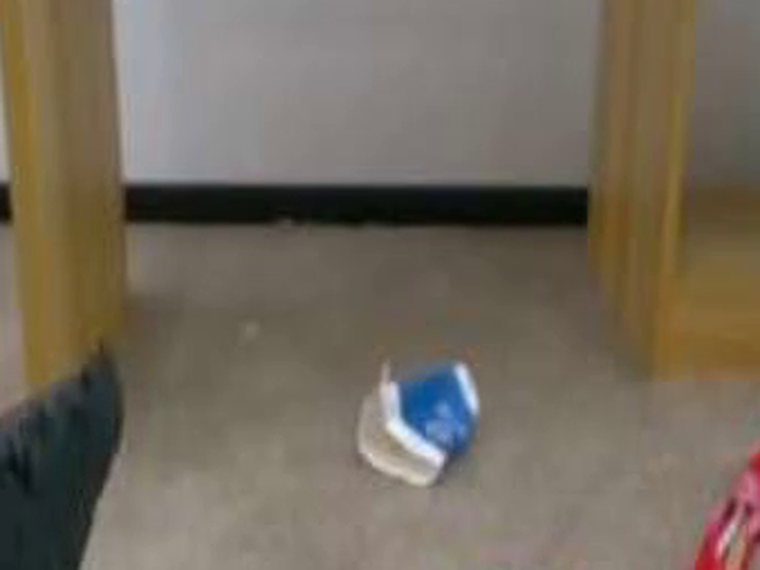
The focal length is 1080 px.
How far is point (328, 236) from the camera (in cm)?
158.1
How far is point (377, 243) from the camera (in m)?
1.57
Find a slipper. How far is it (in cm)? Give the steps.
Position in the image: (415, 425)
Endpoints: (359, 425), (474, 425)
Apparent size = 474 - 359 = 115 px
Physical size ≈ 11.4 cm
Depth = focal length * physical size / apparent size = 1080 * 11.4 / 115 = 107.1 cm
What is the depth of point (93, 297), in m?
1.20
